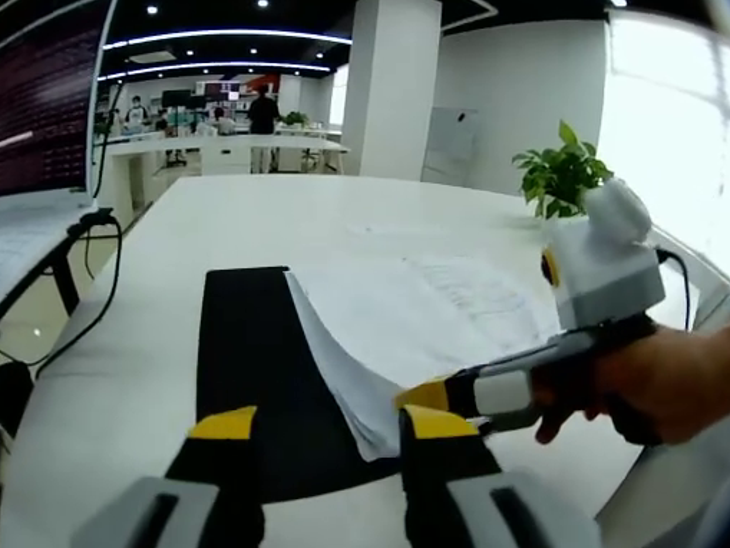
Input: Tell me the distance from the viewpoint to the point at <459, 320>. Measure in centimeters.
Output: 35.3 centimeters
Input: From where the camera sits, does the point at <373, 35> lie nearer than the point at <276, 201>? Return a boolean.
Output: False
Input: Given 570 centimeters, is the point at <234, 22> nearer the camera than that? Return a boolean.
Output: True
